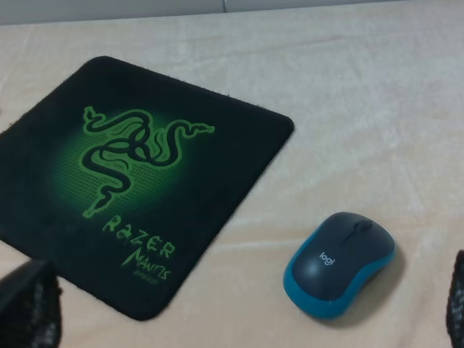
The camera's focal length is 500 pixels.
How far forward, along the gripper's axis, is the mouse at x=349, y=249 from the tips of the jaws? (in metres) Still 0.223 m.
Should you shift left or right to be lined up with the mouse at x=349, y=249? Right.
